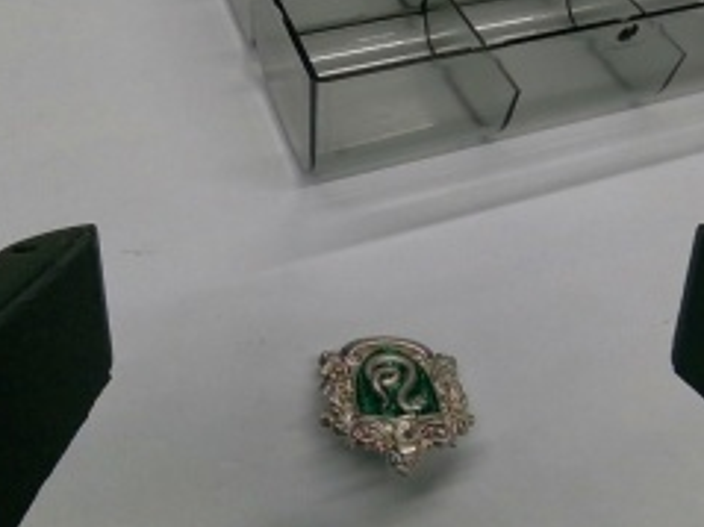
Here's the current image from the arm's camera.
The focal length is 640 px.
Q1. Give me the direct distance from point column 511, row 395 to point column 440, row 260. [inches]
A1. Roughly 1.6 in in a straight line.

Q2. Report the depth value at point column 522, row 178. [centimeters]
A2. Depth: 19.7 cm.

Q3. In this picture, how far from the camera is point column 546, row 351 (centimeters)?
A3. The camera is 16.4 cm from point column 546, row 351.

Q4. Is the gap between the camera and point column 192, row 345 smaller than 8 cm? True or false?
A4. false

